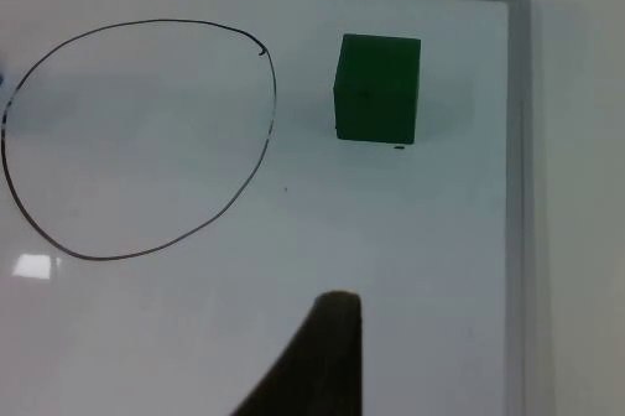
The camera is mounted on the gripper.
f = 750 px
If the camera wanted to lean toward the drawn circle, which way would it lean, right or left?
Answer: Left.
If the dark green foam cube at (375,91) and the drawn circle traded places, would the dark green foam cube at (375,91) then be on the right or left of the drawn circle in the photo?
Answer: Left.
